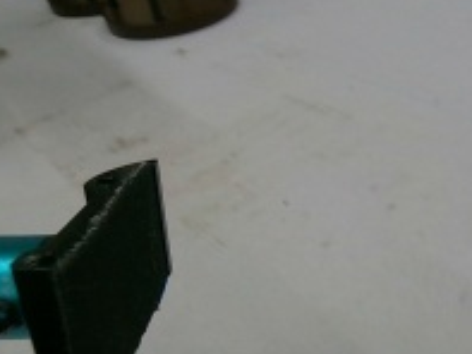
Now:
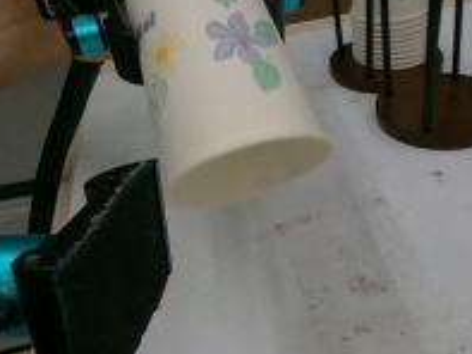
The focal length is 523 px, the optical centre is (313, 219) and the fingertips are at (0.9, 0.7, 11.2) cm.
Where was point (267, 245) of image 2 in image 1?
[8, 147]
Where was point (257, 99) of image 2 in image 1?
out of view
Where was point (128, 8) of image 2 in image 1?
out of view
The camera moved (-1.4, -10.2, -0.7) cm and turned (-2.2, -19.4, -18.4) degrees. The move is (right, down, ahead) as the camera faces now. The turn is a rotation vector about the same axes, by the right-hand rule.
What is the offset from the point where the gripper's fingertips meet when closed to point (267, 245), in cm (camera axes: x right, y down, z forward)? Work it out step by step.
Match in image 1: (8, 147)
Lens distortion: small
Corrected for the turn = (8, 147) rotated by (2.2, 19.4, 18.4) degrees = (244, 79)
Disparity in y = 79 − 245 = -166 px
Pixels from centre = 79 − 219 = -140 px
Depth = (focal length × move down − pixels from centre × move ahead) / disparity = (523 × (-10.2) − (-140) × (-0.7)) / (-166) = (-5334.6 − 98) / (-166) = -5432.6 / (-166) = 32.7 cm
Right of the camera = (x − centre x) × depth / focal length = (267 − 313) × 32.7 / 523 = -2.9 cm
Down from the camera = (y − centre y) × depth / focal length = (245 − 219) × 32.7 / 523 = 1.6 cm
From the fingertips = (right, down, depth) − fingertips = (-2.9, 1.6, 32.7) − (0.9, 0.7, 11.2) = (-3.8, 0.9, 21.5) cm
Between the fingers? no
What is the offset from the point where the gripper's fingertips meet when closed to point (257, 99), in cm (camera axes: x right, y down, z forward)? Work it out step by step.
Match in image 1: out of view, so can't triangulate
Depth by eye ≈ 17.8 cm
Right of the camera = (x − centre x) × depth / focal length = (257 − 313) × 17.8 / 523 = -1.9 cm
Down from the camera = (y − centre y) × depth / focal length = (99 − 219) × 17.8 / 523 = -4.1 cm
From the fingertips = (right, down, depth) − fingertips = (-1.9, -4.1, 17.8) − (0.9, 0.7, 11.2) = (-2.8, -4.8, 6.6) cm
Between the fingers? no
